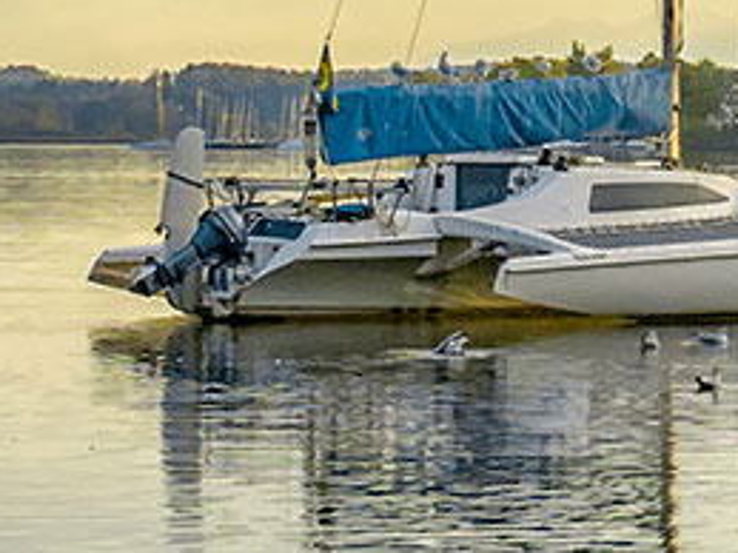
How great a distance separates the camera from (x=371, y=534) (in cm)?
1941

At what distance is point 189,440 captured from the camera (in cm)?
2502

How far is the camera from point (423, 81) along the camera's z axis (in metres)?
38.6

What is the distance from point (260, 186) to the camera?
48328 millimetres

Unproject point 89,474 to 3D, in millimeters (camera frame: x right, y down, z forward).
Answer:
(-1481, 1086, 22987)

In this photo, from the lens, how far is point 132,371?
103 ft

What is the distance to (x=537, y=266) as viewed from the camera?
1354 inches

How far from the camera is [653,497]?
68.0 ft

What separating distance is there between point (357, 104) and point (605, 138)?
2379 millimetres

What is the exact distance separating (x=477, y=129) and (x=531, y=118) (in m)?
0.53

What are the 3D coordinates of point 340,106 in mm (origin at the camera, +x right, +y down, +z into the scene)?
(-240, -1592, 38595)

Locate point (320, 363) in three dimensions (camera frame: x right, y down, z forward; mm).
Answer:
(-337, 659, 31297)

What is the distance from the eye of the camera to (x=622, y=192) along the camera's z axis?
36.4 metres

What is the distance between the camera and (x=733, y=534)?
19012 millimetres

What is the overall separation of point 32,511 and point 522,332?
13.7 metres
